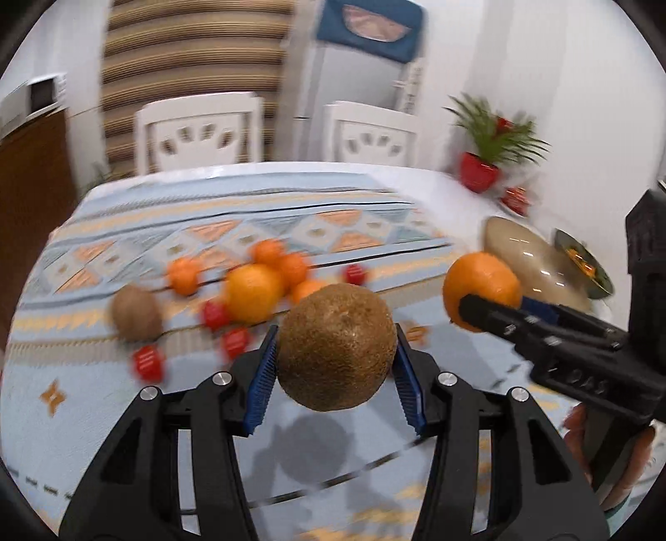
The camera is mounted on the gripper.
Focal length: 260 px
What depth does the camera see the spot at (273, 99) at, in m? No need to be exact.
1.46

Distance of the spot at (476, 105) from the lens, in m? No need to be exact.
0.63

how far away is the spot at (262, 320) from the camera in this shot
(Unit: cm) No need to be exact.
23

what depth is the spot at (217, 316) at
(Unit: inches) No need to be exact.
9

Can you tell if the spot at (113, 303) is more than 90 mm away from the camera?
yep

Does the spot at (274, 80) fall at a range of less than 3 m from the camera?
yep

